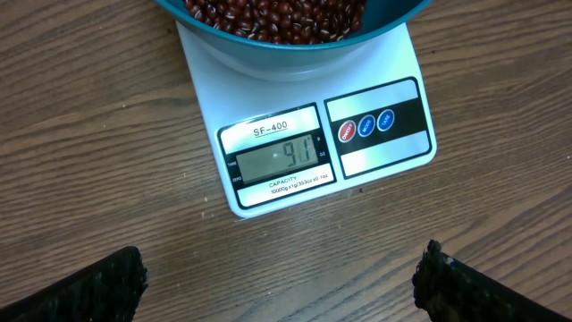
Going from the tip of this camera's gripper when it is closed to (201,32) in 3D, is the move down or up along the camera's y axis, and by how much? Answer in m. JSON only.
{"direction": "up", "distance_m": 0.086}

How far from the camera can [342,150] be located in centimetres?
19.9

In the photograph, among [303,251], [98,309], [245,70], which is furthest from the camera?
[303,251]

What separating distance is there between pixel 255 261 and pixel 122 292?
0.128 meters

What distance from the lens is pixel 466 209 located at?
22.2cm

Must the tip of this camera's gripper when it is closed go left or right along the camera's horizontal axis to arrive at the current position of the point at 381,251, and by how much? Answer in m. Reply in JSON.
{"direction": "right", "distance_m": 0.071}

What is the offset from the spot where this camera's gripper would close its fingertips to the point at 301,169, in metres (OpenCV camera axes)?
(0.011, -0.028, 0.101)

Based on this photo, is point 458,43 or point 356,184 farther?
point 458,43

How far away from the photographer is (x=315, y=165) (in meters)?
0.198

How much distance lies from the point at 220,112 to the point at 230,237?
0.087 meters

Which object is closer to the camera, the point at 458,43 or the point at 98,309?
the point at 98,309

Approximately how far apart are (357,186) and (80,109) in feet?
0.670

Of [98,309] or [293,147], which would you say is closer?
[98,309]

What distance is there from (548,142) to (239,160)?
0.807 ft

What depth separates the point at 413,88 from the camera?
202 mm

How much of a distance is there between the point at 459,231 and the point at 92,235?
267 millimetres

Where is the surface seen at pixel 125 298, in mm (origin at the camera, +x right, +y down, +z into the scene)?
(-48, 41, 86)

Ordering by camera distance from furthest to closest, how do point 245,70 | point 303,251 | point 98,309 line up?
point 303,251, point 245,70, point 98,309

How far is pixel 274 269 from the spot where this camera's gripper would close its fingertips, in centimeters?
12.0

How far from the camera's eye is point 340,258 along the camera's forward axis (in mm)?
212

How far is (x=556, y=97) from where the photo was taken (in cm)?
23.4

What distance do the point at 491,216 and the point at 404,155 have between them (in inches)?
3.61

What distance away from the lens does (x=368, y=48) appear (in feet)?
0.650

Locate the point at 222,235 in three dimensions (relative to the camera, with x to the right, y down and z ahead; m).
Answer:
(-0.045, 0.052, 0.205)

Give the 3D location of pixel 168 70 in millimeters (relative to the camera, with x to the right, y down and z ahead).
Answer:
(-85, -65, 207)

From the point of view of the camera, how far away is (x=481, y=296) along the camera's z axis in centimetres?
6.9

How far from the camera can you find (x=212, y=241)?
8.03 inches
